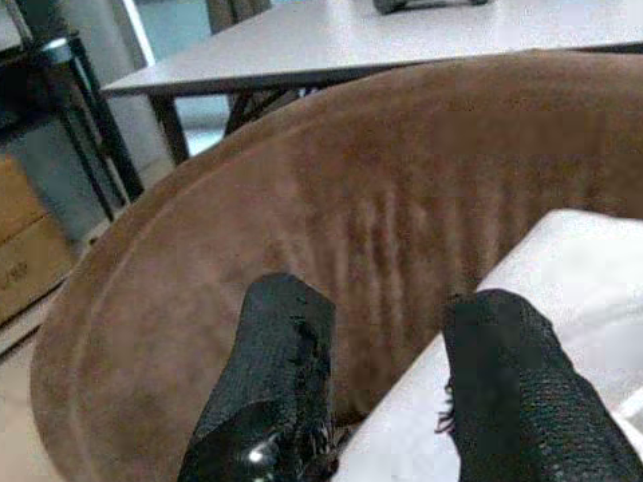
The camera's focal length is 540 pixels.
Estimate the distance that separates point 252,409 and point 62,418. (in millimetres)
Approximately 527 mm.
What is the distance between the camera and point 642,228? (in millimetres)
Approximately 345 mm.
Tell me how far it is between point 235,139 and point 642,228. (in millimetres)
Approximately 426 mm.
